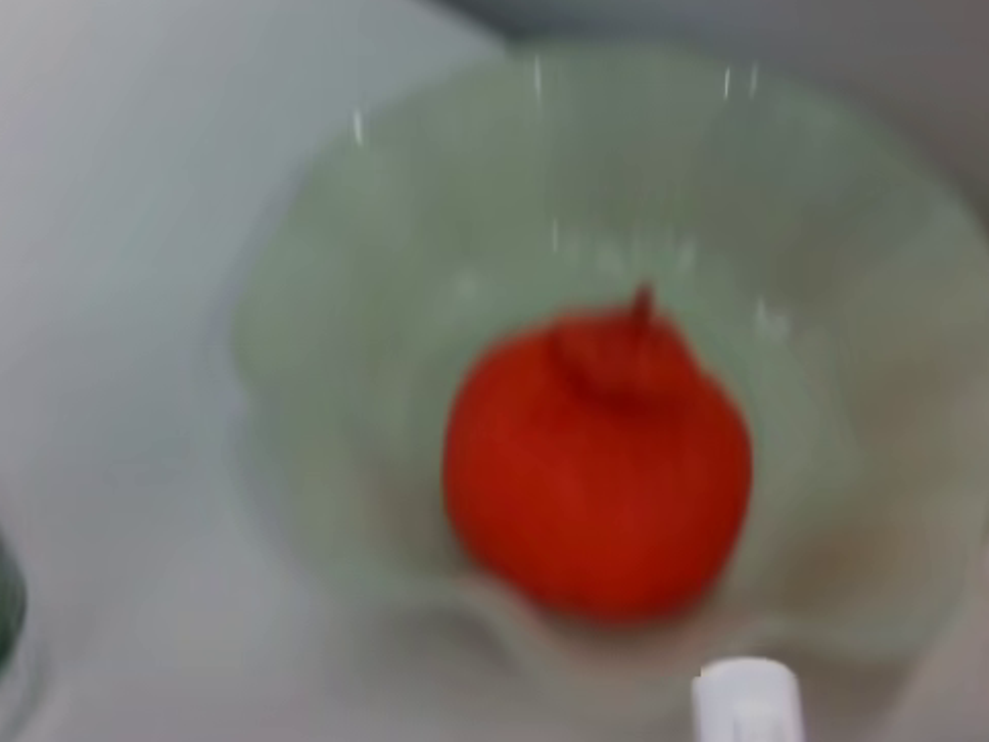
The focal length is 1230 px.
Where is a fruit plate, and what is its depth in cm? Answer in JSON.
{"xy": [558, 178], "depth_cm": 41.0}
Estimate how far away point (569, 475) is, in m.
0.310
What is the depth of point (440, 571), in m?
0.348
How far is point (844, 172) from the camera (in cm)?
38.3
